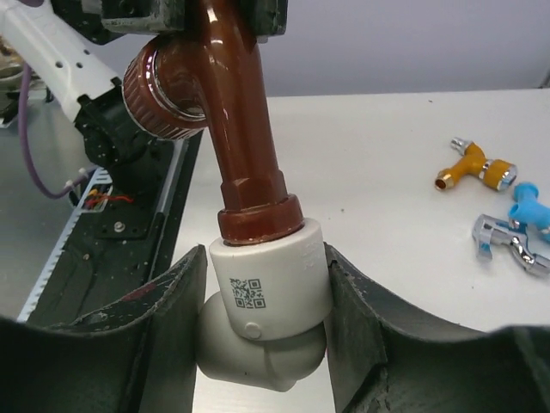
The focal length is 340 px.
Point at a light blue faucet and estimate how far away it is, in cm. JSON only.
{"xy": [528, 211], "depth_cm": 38.3}
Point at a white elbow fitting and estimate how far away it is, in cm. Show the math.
Location: (273, 281)
Edge pixels: (222, 295), (327, 271)
Size in pixels = √((327 − 222)² + (295 − 271)²) = 108 px
Real size ≈ 3.6 cm
Depth = focal length × real size ÷ size in pixels = 340 × 3.6 ÷ 108 = 11.3 cm
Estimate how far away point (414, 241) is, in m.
0.417
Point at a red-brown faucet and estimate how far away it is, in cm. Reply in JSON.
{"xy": [198, 79], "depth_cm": 10.2}
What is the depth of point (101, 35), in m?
0.263
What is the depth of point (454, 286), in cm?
37.6
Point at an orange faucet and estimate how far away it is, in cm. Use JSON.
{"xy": [497, 174], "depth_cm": 44.6}
